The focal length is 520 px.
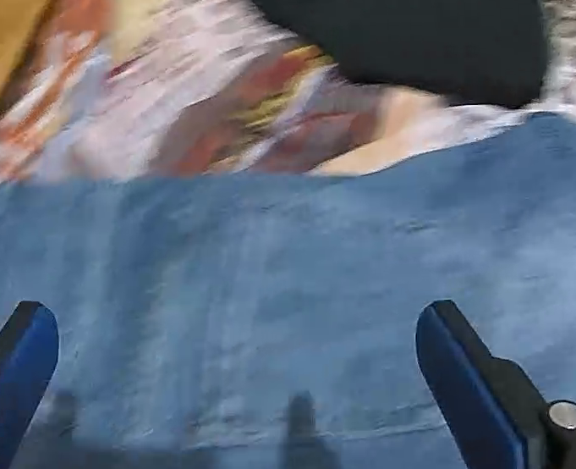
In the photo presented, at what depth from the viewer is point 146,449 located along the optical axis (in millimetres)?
197

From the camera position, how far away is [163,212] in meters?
0.257

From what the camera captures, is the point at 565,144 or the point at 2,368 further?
the point at 565,144

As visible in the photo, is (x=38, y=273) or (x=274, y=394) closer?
(x=274, y=394)

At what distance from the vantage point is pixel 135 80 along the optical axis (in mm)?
306

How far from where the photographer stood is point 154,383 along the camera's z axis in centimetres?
21.1

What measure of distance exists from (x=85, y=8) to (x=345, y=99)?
253mm

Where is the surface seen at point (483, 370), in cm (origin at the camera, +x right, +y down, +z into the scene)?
(3.6, 2.5, 8.9)

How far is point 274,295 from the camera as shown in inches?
9.10

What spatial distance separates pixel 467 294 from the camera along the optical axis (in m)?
0.234

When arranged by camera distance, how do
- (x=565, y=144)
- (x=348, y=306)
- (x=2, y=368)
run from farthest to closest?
(x=565, y=144), (x=348, y=306), (x=2, y=368)

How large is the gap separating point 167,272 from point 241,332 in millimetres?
47

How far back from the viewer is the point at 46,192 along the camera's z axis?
0.846ft

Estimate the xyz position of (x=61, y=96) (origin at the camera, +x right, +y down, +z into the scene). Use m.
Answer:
(-0.183, -0.109, 0.381)

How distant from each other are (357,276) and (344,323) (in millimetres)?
24

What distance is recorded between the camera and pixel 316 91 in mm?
361

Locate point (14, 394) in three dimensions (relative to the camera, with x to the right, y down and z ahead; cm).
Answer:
(-4.9, 3.1, 8.4)

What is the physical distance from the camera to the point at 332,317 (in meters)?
0.228

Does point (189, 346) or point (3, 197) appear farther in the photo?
point (3, 197)

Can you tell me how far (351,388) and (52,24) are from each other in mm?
395

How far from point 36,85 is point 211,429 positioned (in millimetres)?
323

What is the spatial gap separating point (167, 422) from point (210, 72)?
0.212 metres

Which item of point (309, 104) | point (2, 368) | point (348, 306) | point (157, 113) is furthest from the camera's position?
point (309, 104)
